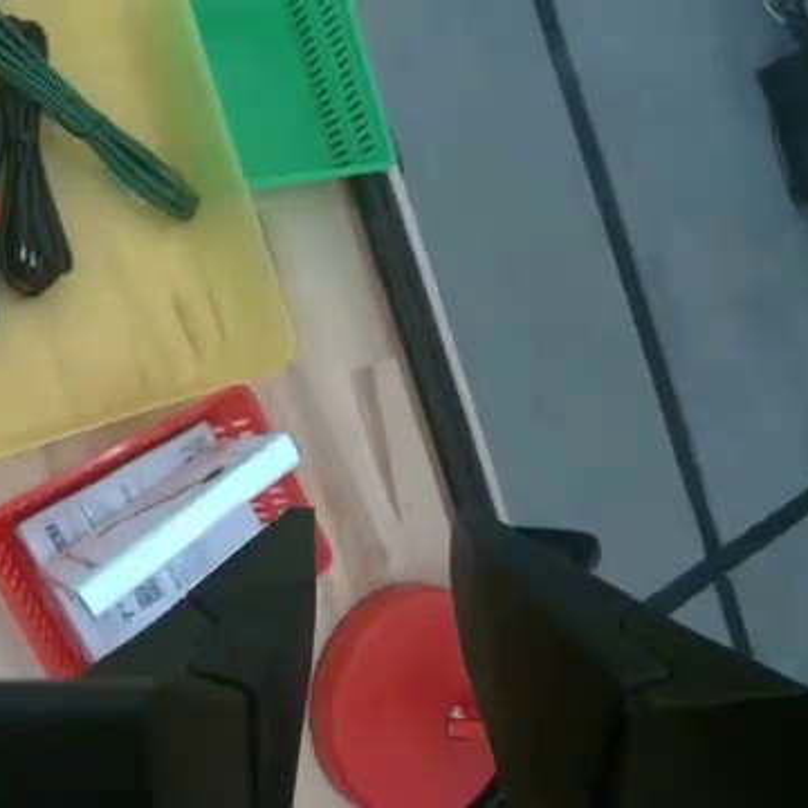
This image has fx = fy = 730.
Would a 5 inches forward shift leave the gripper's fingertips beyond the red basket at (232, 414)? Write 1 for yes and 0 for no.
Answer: 0
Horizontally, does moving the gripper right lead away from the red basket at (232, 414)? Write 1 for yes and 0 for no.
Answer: 1
